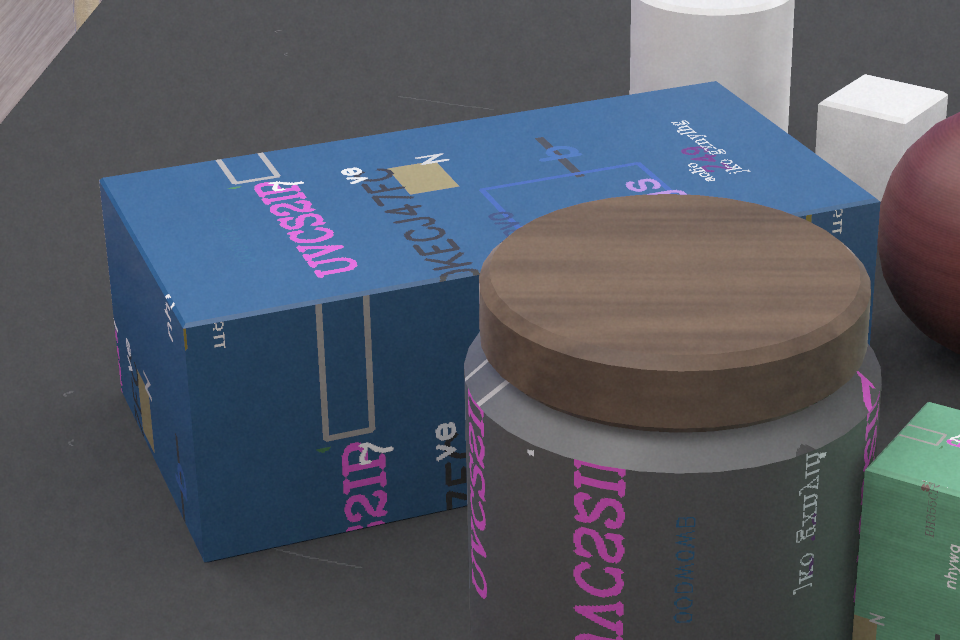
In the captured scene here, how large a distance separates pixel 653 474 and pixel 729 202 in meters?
0.07

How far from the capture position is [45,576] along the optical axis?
1.558 ft

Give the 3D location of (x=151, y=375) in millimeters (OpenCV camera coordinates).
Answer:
(-76, 13, 500)

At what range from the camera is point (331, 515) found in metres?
0.48

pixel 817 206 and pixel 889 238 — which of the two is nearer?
pixel 817 206

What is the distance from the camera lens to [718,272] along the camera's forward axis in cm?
38.8

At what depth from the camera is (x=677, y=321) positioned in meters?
0.37

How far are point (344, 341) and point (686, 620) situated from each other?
0.12 metres

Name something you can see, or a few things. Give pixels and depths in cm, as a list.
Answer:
- block [875, 127]: 63.5 cm

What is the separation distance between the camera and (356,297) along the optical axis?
46.2 cm

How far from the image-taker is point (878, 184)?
2.106 ft

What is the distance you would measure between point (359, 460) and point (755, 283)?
0.424 ft

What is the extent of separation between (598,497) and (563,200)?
0.15m

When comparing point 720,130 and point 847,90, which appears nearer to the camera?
point 720,130

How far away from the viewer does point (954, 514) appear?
0.38m

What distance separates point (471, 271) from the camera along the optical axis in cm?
47.1

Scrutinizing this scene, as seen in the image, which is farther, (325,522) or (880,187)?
(880,187)

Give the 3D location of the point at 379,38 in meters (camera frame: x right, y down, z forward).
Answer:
(-0.037, -0.103, 0.784)
